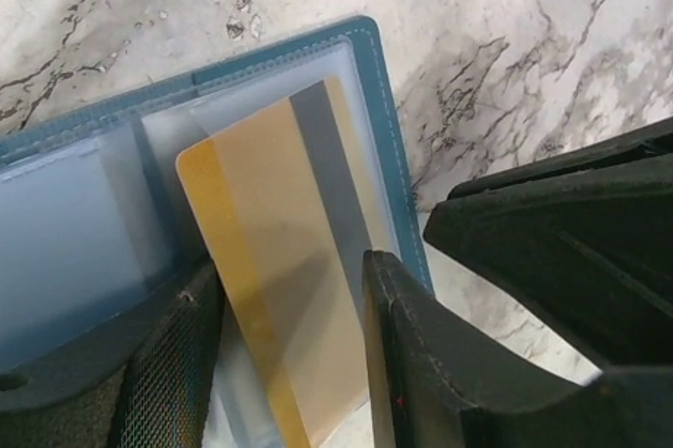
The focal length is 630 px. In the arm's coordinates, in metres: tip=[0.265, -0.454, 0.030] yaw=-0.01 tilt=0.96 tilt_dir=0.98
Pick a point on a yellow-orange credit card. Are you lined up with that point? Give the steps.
Yellow-orange credit card: at (276, 181)
Going straight down, the gripper lands at: (282, 261)
Offset right in the picture ~ -0.001 m
Offset up in the picture ~ 0.020 m
Picture right, in the arm's axes = (cos(yaw), sin(yaw)) = (cos(-0.01), sin(-0.01)) = (1.000, -0.010)
Picture up, in the arm's axes = (-sin(yaw), cos(yaw)) = (0.010, 1.000)
Move = offset right * picture right + offset up * picture up = -0.001 * (1.000, -0.010) + 0.020 * (0.010, 1.000) = (-0.001, 0.020) m
New position = tip + move = (0.265, -0.454) + (-0.001, 0.020) = (0.264, -0.434) m
Length of the move = sqrt((-0.001)**2 + 0.020**2) = 0.02002 m
Lined up (within 0.02 m)? 0.02002 >= 0.02, so no
